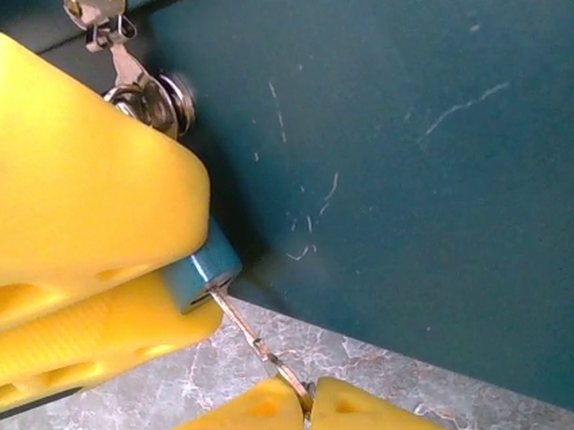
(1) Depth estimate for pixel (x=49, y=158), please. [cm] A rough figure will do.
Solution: 7 cm
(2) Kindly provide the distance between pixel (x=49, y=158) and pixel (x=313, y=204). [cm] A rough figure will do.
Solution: 4 cm
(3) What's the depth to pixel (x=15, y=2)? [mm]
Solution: 112 mm
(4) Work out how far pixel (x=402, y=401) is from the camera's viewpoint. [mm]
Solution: 160 mm
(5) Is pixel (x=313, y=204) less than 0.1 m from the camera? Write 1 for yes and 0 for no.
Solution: 1
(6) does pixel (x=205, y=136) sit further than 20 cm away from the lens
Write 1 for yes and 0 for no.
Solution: 0
